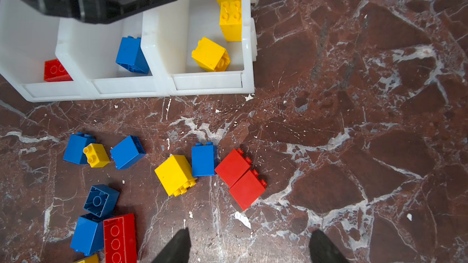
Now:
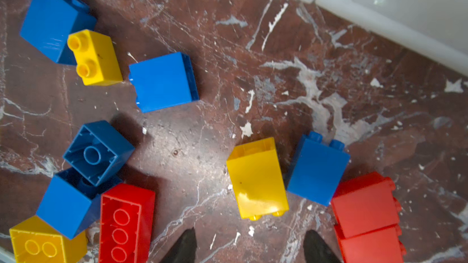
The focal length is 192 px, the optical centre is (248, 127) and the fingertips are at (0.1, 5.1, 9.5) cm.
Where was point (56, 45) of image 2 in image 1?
[78, 156]
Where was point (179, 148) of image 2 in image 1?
[142, 183]
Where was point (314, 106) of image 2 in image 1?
[196, 132]
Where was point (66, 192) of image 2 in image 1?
[85, 223]
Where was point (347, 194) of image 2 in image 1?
[220, 163]
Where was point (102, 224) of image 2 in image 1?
[105, 240]
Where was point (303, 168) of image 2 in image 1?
[195, 161]
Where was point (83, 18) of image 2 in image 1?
[89, 140]
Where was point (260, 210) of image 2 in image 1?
[176, 187]
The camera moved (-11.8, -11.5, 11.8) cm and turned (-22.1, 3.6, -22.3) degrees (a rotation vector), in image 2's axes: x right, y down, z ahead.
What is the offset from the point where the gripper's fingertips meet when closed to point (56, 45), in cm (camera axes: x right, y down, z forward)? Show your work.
Same point in image 1: (78, 156)
Lens distortion: small, but non-square pixels can throw off triangulation
Estimated depth ≈ 13.3 cm
Right of the camera ≈ -13.4 cm
Down from the camera ≈ -5.3 cm
Offset = (right, down, depth) - fingertips = (-13.4, -5.3, 13.3) - (0.1, 5.1, 9.5) = (-13.5, -10.4, 3.8) cm
Between the fingers? no
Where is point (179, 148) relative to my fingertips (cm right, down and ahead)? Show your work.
Same point in image 1: (142, 183)
Lens distortion: small
With the camera's turn undone = (142, 183) rotated by (22.1, -3.6, 22.3) degrees = (126, 61)
Parallax in y = 61 - 148 = -87 px
Pixels from centre = 61 - 127 = -66 px
Depth = (focal length · move down - pixels from centre · move ahead) / parallax = (192 · (-11.5) - (-66) · 11.8) / (-87) = (-2208 - (-778.8)) / (-87) = -1429.2 / (-87) = 16.4 cm
Right of the camera = (x - centre x) · depth / focal length = (179 - 248) · 16.4 / 192 = -5.9 cm
Down from the camera = (y - centre y) · depth / focal length = (148 - 127) · 16.4 / 192 = 1.8 cm
Offset = (right, down, depth) - fingertips = (-5.9, 1.8, 16.4) - (0.1, 5.1, 9.5) = (-6.0, -3.3, 6.9) cm
Between the fingers? no
